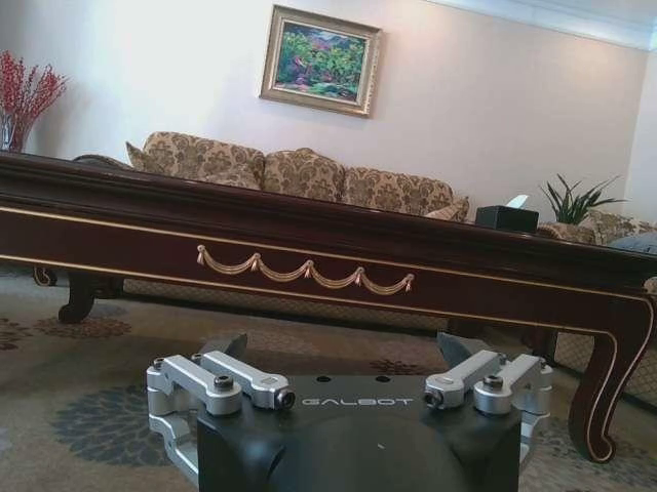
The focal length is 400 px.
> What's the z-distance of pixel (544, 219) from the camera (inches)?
The depth is 121.8in.
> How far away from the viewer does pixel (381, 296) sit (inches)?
I'd say 33.8in.
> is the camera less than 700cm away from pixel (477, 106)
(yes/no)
yes
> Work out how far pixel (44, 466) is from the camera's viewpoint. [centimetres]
Looks like 65.1cm.
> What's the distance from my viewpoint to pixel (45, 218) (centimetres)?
Looks like 76.3cm.
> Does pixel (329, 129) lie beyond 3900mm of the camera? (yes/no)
no
